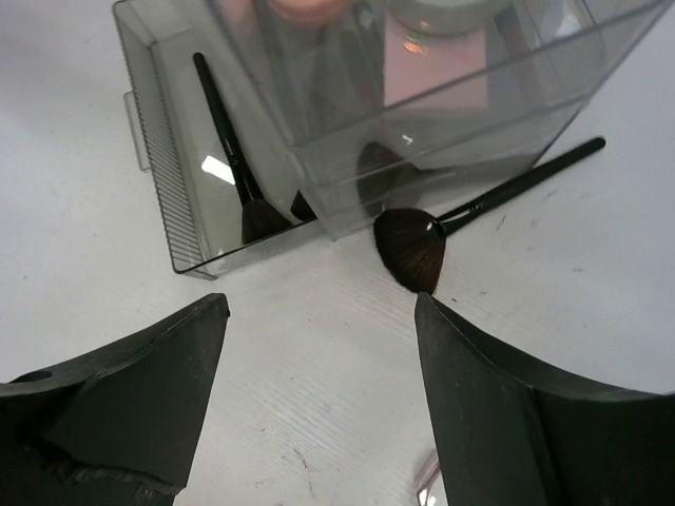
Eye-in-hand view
> How far to the left or right of where the gripper is pointing is the loose brush at pixel (411, 248)? Reply in plain English.
Just about 6.0 centimetres right.
> In the approach direction, what's the distance between the fingertips and the loose brush at pixel (411, 248)? Reply in plain English.
11.9 centimetres forward.
